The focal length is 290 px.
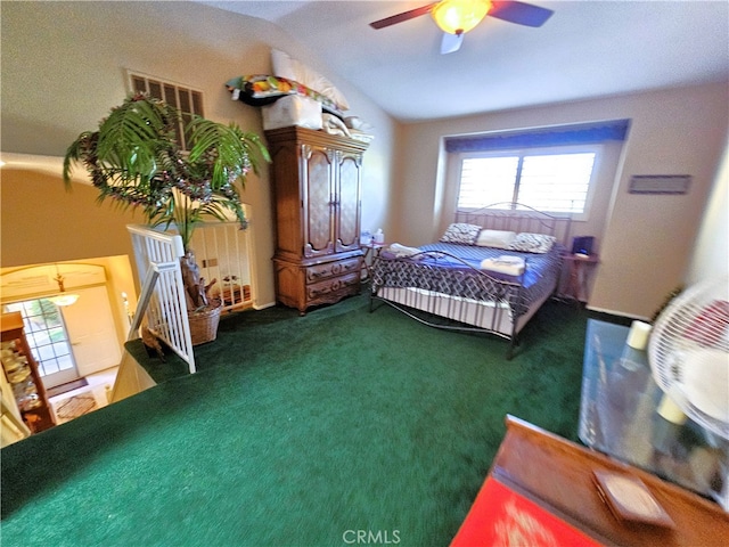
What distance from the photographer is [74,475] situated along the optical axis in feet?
4.32

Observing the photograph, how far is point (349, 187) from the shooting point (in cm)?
322

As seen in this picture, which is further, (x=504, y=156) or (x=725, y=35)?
(x=504, y=156)

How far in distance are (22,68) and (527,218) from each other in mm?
4790

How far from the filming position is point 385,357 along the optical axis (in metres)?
2.33

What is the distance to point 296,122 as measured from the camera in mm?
2559

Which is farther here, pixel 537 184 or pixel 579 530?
pixel 537 184

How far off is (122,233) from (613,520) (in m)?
3.26

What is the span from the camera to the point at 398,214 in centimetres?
473

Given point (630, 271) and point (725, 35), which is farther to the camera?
point (630, 271)

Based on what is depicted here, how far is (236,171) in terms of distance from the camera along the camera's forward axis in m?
1.97

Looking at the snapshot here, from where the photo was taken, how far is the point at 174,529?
3.69 feet

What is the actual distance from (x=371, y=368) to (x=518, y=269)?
54.0 inches

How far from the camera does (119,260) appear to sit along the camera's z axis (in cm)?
390

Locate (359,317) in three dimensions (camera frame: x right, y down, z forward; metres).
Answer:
(-0.05, 0.47, 3.06)

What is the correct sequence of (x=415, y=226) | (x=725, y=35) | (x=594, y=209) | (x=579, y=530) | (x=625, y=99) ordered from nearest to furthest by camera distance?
(x=579, y=530)
(x=725, y=35)
(x=625, y=99)
(x=594, y=209)
(x=415, y=226)

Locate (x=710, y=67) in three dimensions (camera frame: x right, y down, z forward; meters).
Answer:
(2.86, -1.70, 2.38)

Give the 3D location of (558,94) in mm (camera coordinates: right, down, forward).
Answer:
(2054, -1897, 3041)

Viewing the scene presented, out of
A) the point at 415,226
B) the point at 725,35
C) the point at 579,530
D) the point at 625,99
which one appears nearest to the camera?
the point at 579,530

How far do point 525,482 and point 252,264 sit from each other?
9.50 feet

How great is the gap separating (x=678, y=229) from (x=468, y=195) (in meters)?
2.25

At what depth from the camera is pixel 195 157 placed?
180 cm

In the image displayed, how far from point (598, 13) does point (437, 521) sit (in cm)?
323
